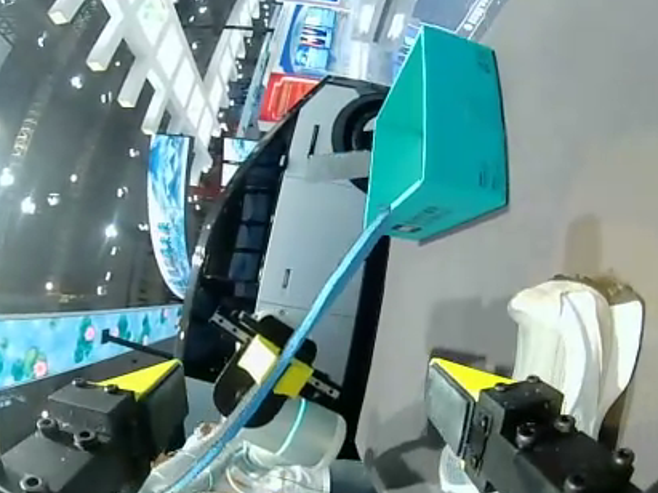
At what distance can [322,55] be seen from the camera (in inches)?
263.98

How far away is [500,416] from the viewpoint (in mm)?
66

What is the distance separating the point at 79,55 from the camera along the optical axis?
402.0 cm

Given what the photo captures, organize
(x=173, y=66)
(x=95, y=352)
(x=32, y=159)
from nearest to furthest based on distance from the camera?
(x=32, y=159) → (x=95, y=352) → (x=173, y=66)

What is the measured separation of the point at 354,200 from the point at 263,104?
5048 mm

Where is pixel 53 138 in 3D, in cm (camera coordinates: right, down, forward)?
(-453.5, -181.9, 405.4)

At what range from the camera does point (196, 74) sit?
21.775 feet

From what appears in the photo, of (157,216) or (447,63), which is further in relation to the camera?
(157,216)

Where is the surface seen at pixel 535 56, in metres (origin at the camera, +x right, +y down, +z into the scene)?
(0.301, -0.269, 0.364)

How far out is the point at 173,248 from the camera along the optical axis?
633.0cm

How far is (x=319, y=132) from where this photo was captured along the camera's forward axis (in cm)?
285.9

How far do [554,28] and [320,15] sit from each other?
8077mm

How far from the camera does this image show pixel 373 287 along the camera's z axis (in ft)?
9.156

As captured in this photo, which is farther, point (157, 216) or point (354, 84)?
point (157, 216)

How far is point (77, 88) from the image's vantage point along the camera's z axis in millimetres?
4257

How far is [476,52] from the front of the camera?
1.561 ft

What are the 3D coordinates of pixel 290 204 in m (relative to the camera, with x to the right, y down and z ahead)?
(-0.312, -0.348, 2.748)

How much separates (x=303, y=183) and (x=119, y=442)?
278.7 centimetres

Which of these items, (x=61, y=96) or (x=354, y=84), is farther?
(x=61, y=96)

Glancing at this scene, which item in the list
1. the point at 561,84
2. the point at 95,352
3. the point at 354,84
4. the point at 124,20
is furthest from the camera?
the point at 95,352

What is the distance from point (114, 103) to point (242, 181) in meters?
4.730

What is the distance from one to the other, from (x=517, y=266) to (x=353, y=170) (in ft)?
2.017

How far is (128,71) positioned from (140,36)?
774 mm
